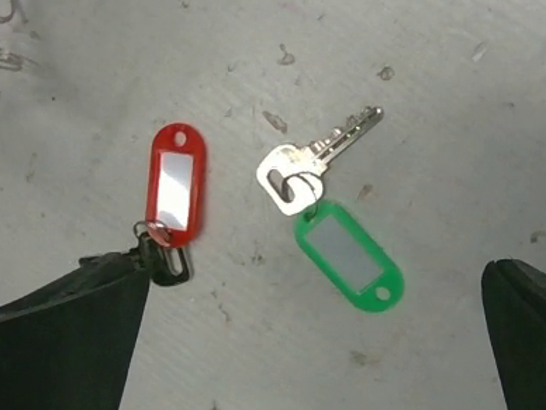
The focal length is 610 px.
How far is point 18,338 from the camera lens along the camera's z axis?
0.093 m

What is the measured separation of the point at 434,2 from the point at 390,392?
0.146m

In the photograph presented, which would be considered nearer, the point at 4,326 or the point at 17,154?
the point at 4,326

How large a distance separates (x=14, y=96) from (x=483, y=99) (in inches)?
7.59

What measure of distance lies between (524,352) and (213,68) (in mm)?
160

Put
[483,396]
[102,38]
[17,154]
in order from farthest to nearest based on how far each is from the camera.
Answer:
[17,154] → [102,38] → [483,396]

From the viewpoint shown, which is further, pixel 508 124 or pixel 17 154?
pixel 17 154

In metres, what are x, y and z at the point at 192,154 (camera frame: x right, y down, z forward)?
(-0.031, -0.020, 0.242)

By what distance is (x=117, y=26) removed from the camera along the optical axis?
24.4 centimetres

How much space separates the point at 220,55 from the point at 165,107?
0.103ft

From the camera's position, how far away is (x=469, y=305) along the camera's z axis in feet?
0.714

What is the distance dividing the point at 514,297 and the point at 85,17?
0.658ft

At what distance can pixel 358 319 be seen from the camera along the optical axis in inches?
9.23

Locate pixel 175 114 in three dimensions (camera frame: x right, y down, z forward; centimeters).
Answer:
(-3.8, -3.6, 24.3)

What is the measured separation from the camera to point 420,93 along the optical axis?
0.684ft

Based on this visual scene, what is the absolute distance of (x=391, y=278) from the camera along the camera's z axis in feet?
0.738

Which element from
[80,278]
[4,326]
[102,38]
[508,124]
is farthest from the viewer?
[102,38]

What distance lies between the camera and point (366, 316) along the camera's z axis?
23.3cm

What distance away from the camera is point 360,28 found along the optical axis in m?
0.211

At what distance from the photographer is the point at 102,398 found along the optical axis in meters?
0.124

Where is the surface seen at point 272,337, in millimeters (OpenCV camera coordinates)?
(0, 53, 249)

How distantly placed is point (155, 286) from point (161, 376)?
41 millimetres

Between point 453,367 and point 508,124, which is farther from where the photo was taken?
point 453,367
